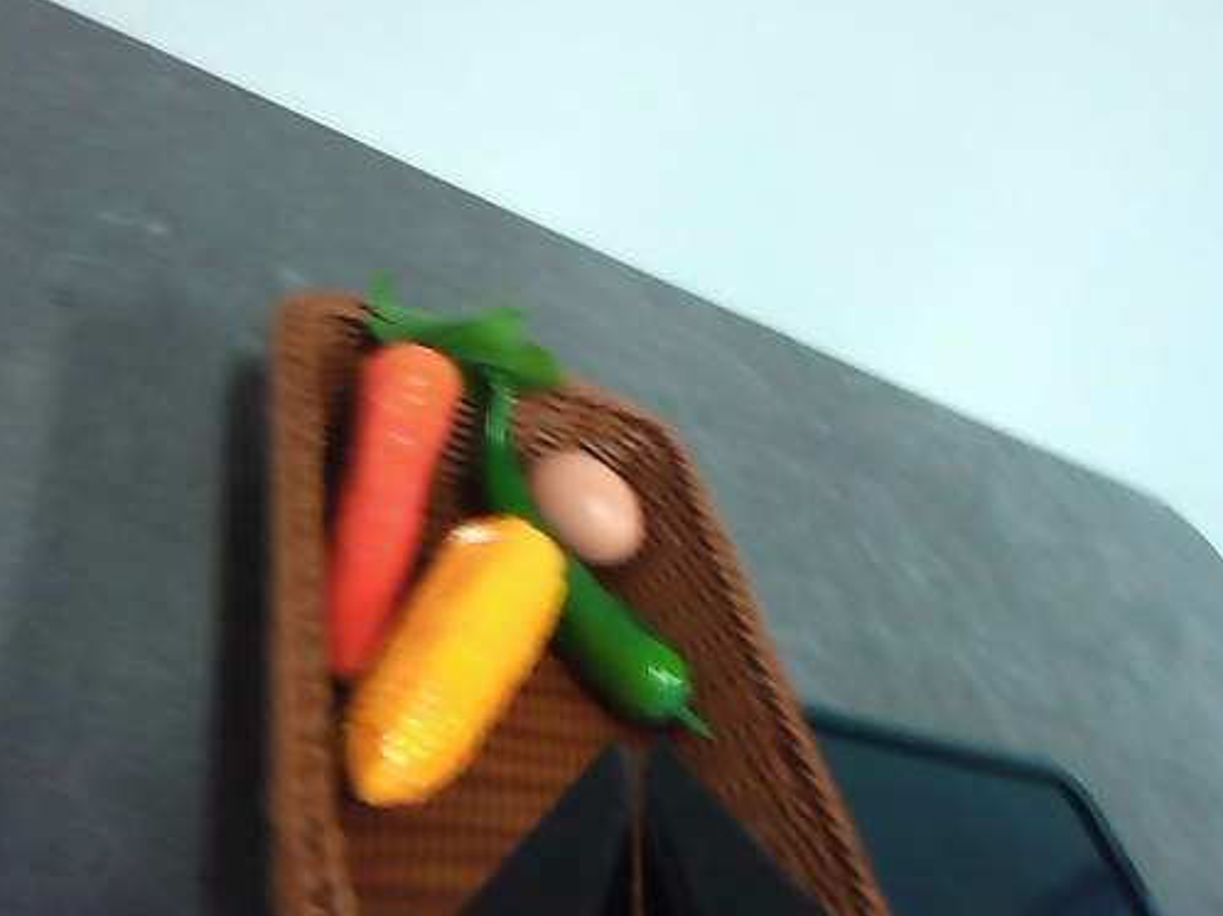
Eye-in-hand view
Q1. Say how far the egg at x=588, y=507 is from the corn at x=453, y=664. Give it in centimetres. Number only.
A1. 14

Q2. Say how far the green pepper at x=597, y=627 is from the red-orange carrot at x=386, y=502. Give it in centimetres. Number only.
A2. 9

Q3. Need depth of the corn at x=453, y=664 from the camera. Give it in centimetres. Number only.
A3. 34

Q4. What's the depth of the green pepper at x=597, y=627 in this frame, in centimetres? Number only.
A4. 43

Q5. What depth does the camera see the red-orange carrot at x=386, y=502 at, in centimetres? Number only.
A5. 40

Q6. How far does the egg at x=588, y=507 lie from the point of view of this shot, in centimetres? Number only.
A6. 47

